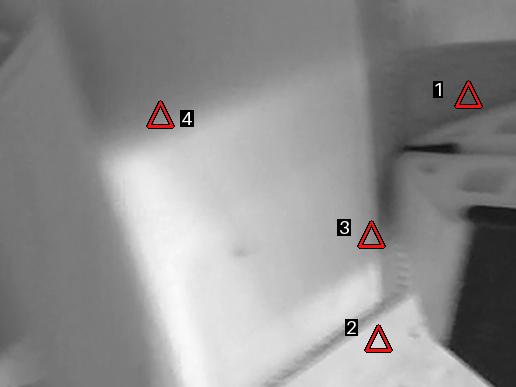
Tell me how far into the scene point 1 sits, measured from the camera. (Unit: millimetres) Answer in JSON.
{"result_mm": 160}
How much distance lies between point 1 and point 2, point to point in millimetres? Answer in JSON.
{"result_mm": 68}
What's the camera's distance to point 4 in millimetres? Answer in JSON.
{"result_mm": 118}
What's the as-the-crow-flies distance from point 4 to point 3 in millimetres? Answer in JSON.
{"result_mm": 63}
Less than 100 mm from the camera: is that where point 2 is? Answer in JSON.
{"result": false}
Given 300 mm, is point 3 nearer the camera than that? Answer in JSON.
{"result": true}
